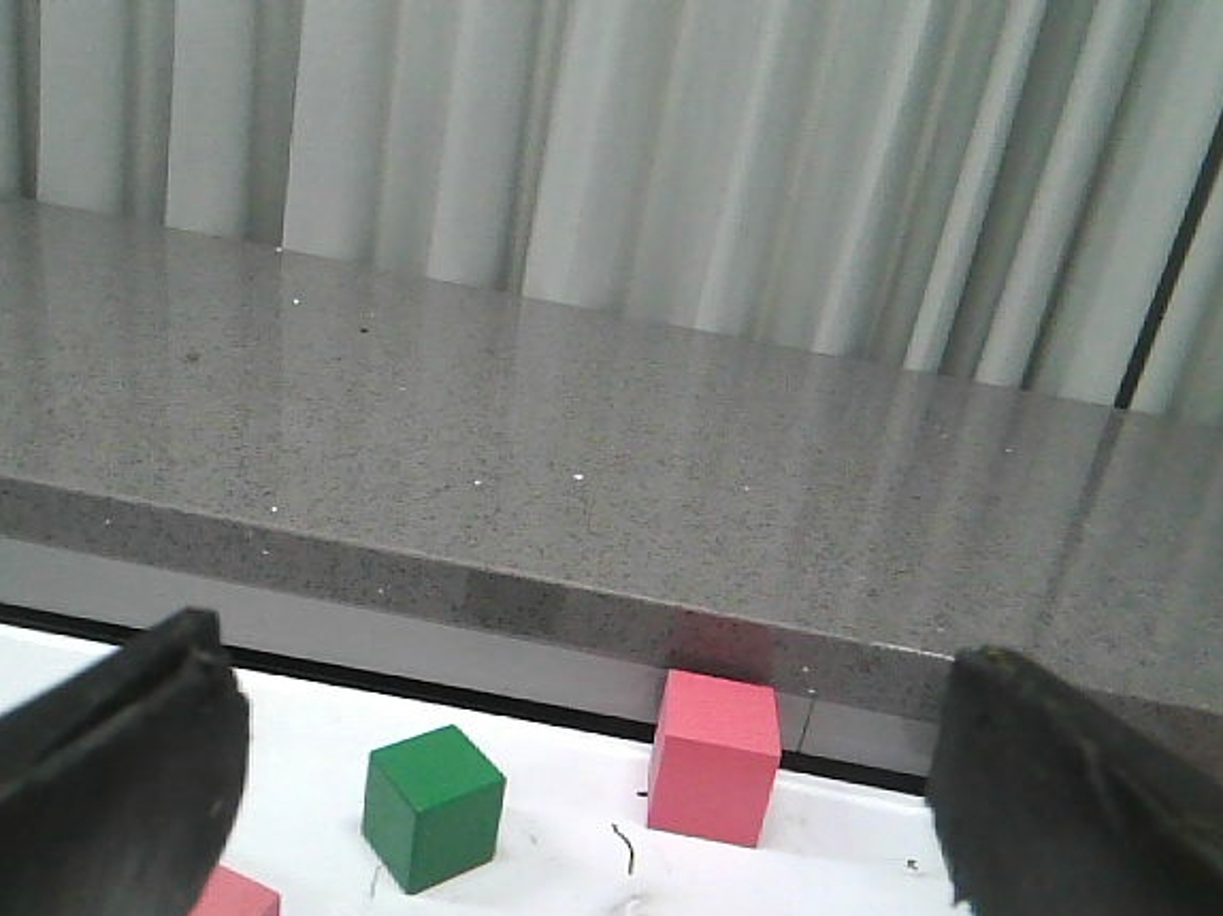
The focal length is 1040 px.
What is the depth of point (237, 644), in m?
0.618
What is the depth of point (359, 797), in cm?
53.4
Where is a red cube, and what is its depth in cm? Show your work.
Pixel: (714, 755)
Edge pixels: (700, 837), (730, 680)
Size in pixels = sqrt((730 - 700)^2 + (837 - 680)^2) = 160 px
Real size ≈ 8.3 cm
Depth = focal length * real size / size in pixels = 1040 * 8.3 / 160 = 54.0 cm
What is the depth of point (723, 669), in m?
0.593
